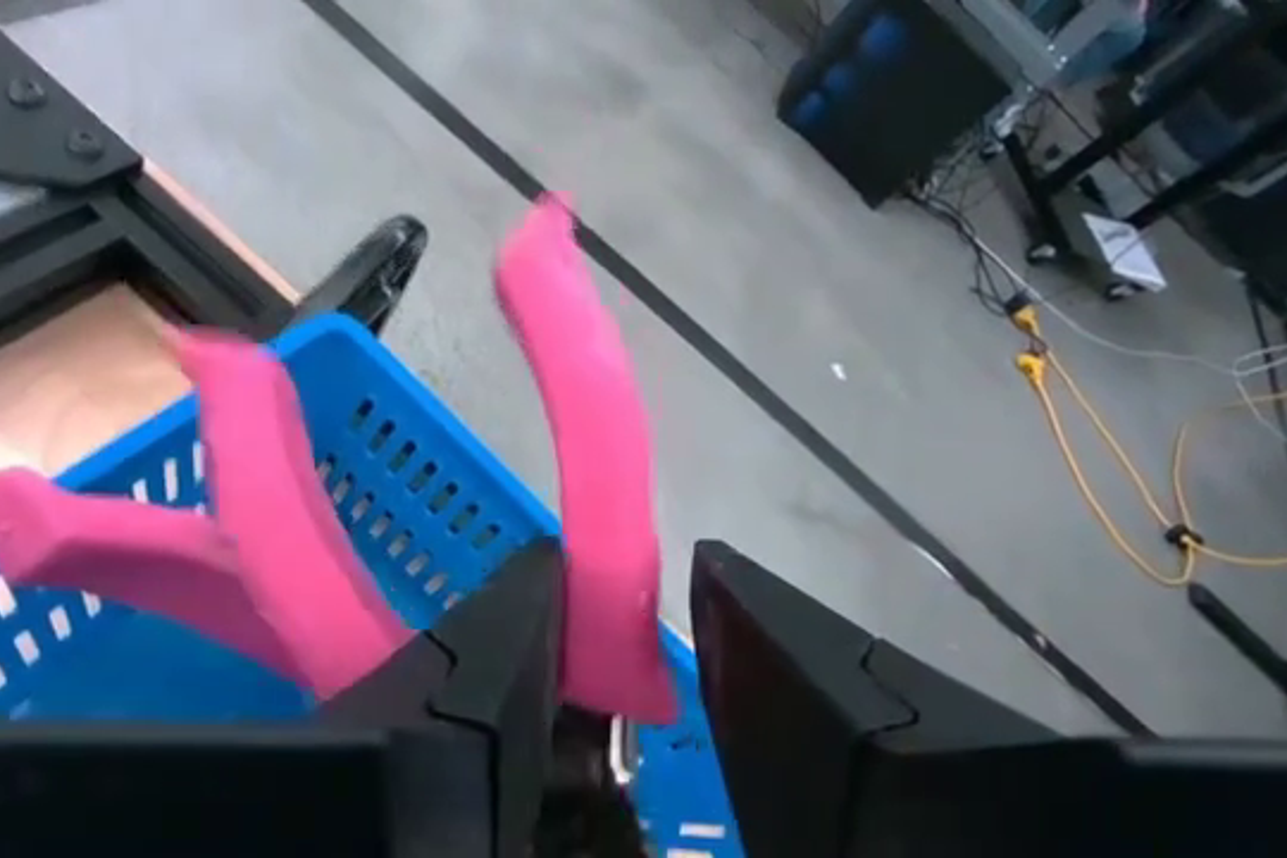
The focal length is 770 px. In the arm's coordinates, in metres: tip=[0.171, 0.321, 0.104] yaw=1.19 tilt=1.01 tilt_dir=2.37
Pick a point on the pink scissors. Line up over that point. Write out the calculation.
Pink scissors: pixel (580, 489)
Where the gripper would land: (621, 571)
Offset right in the image ≈ -0.013 m
Offset up in the image ≈ 0.006 m
Image right, in the arm's axes = (cos(yaw), sin(yaw)) = (cos(1.19), sin(1.19)) = (0.372, 0.928)
Image up, in the arm's axes = (-sin(yaw), cos(yaw)) = (-0.928, 0.372)
Move = offset right × image right + offset up × image up = -0.013 × (0.372, 0.928) + 0.006 × (-0.928, 0.372) = (-0.010, -0.010) m
Target = tip + move = (0.171, 0.321) + (-0.010, -0.010) = (0.161, 0.311) m
Distance to move = √((-0.010)² + (-0.010)²) = 0.014 m
Lined up already (within 0.02 m)? 0.014 < 0.02, so yes
